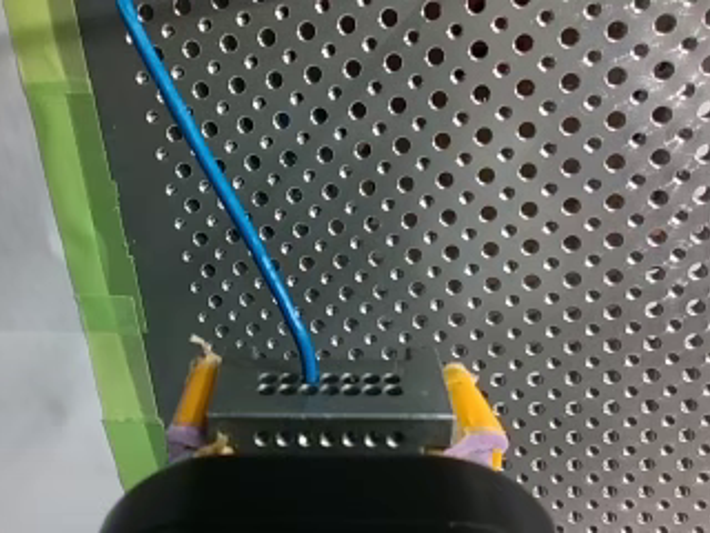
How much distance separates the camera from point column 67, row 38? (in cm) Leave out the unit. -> 35
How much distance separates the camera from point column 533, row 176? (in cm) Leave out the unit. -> 34
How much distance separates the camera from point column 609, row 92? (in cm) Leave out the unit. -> 32
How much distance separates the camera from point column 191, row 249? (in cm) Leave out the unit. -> 38
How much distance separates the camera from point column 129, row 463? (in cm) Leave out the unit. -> 45
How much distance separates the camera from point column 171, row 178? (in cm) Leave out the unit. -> 37
